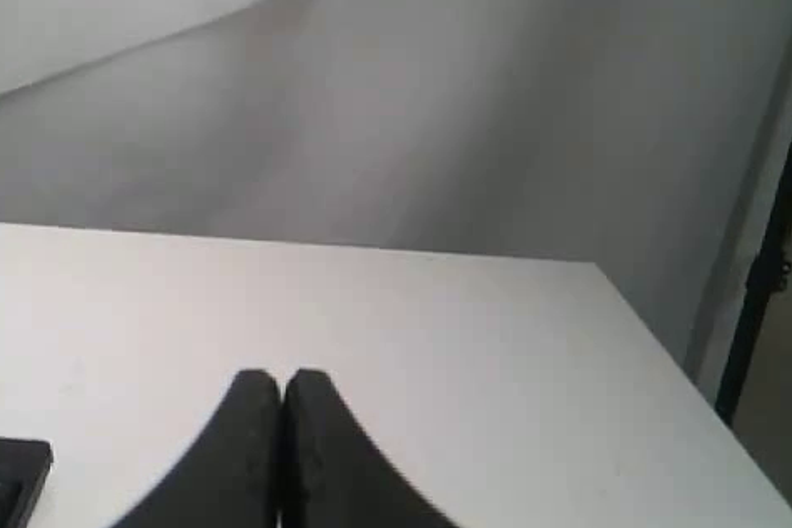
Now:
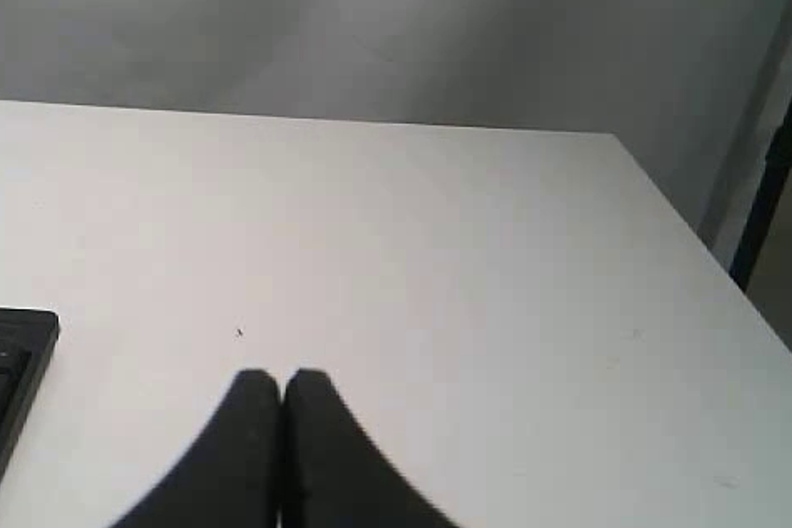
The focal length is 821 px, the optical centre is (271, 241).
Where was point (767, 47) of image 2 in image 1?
[742, 179]
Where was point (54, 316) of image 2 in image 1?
[47, 446]
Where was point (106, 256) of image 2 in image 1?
[101, 381]
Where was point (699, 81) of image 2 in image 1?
[678, 210]
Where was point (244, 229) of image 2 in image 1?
[239, 355]
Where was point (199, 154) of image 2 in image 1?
[196, 279]
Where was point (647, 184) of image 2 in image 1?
[632, 313]
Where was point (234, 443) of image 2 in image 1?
on the gripper
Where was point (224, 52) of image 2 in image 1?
[221, 177]
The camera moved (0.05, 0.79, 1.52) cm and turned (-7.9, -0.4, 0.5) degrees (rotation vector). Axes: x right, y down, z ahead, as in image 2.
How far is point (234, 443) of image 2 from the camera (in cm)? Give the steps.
Same point in image 1: it moves with the camera, so can't triangulate
Depth by eye ≈ 9.2 cm
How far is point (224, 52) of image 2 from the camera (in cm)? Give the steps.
Same point in image 1: (221, 177)
Lens distortion: small
With the camera's turn undone = (221, 177) rotated by (7.9, 0.4, -0.5) degrees = (225, 62)
Shift in y = 62 − 52 = 10 px
Pixels from centre = 62 − 241 = -179 px
Depth = (focal length × move down − pixels from centre × move ahead) ÷ shift = (821 × 0.79 − (-179) × 1.52) ÷ 10 = (648.59 − (-272.08)) ÷ 10 = 920.67 ÷ 10 = 92.1 cm
